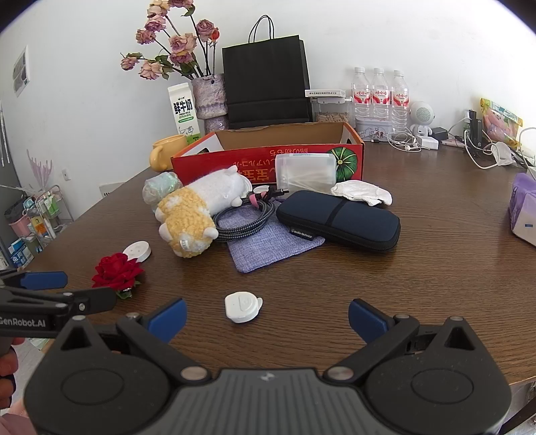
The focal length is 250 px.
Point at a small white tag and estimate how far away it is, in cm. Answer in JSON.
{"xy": [243, 305], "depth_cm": 19.9}
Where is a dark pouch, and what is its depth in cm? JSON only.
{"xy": [338, 217], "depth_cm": 25.8}
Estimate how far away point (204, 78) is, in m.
0.647
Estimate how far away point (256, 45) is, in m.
0.574
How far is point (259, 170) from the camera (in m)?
0.396
